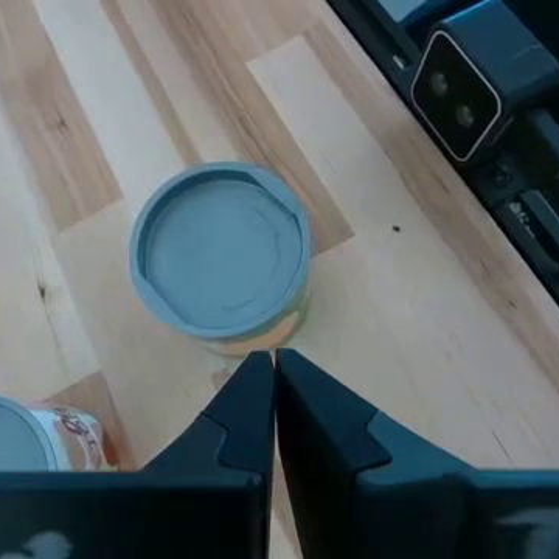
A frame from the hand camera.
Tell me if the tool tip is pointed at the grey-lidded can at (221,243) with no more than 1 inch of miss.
Yes.

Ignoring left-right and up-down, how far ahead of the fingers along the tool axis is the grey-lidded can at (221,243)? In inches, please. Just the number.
3.2

